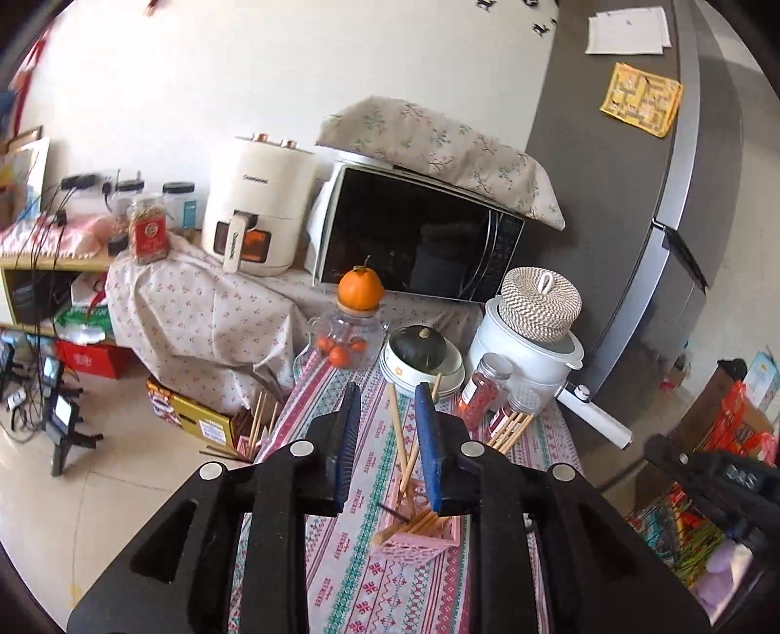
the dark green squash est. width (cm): 11
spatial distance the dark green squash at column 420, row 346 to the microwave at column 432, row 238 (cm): 24
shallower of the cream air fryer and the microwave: cream air fryer
